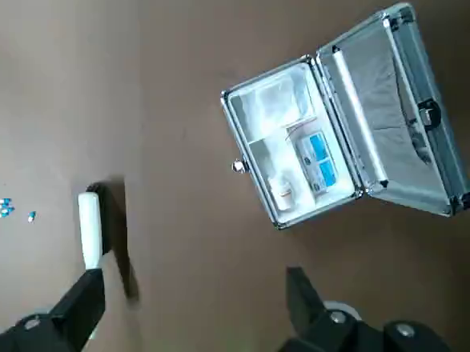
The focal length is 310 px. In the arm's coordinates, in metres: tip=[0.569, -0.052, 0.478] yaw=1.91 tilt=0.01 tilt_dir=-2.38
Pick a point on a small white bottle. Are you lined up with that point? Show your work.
Small white bottle: pixel (279, 191)
Going straight down, the gripper lands at: (212, 164)
Offset right in the image ≈ 0.114 m
Offset up in the image ≈ -0.036 m
Image right, in the arm's axes = (cos(yaw), sin(yaw)) = (cos(1.91), sin(1.91)) = (-0.333, 0.943)
Image up, in the arm's axes = (-sin(yaw), cos(yaw)) = (-0.943, -0.333)
Move = offset right × image right + offset up × image up = 0.114 × (-0.333, 0.943) + (-0.036) × (-0.943, -0.333) = (-0.004, 0.119) m
New position = tip + move = (0.569, -0.052) + (-0.004, 0.119) = (0.565, 0.067) m
Length of the move = √((-0.004)² + 0.119²) = 0.119 m
Lined up (within 0.02 m)? 0.119 ≥ 0.02, so no
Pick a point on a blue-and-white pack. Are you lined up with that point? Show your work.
Blue-and-white pack: pixel (317, 162)
Going straight down, the gripper lands at: (212, 164)
Offset right in the image ≈ 0.182 m
Offset up in the image ≈ 0.011 m
Image right, in the arm's axes = (cos(yaw), sin(yaw)) = (cos(1.91), sin(1.91)) = (-0.333, 0.943)
Image up, in the arm's axes = (-sin(yaw), cos(yaw)) = (-0.943, -0.333)
Move = offset right × image right + offset up × image up = 0.182 × (-0.333, 0.943) + 0.011 × (-0.943, -0.333) = (-0.071, 0.168) m
New position = tip + move = (0.569, -0.052) + (-0.071, 0.168) = (0.498, 0.116) m
Length of the move = √((-0.071)² + 0.168²) = 0.182 m
Lined up (within 0.02 m)? 0.182 ≥ 0.02, so no
